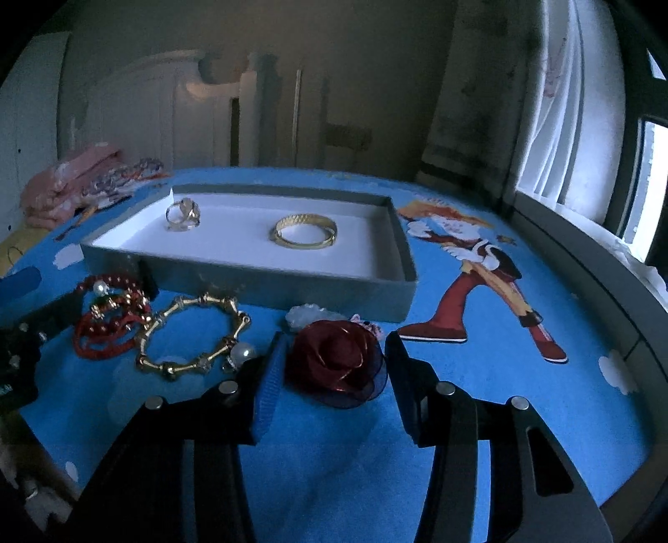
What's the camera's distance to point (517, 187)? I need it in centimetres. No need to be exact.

Maybe 38 cm.

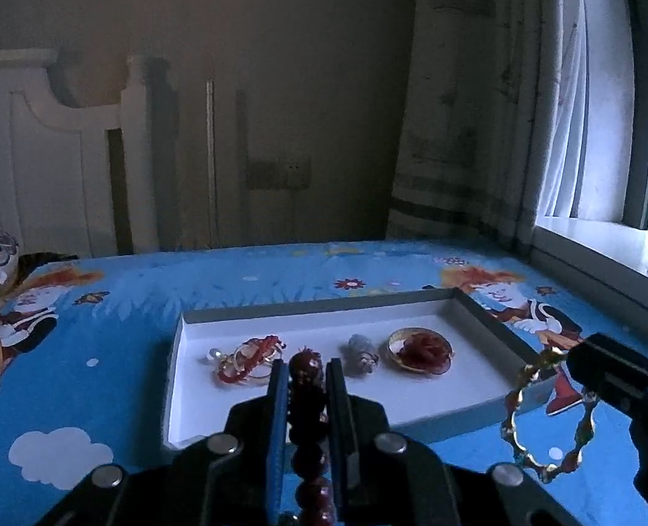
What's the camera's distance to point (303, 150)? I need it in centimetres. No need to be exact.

Maybe 102 cm.

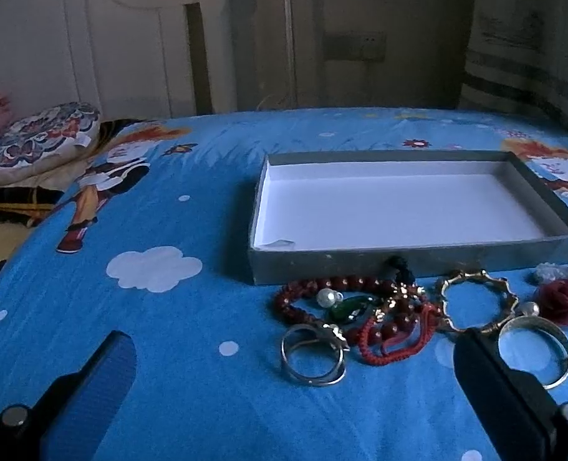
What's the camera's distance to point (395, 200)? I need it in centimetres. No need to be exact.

Maybe 37 cm.

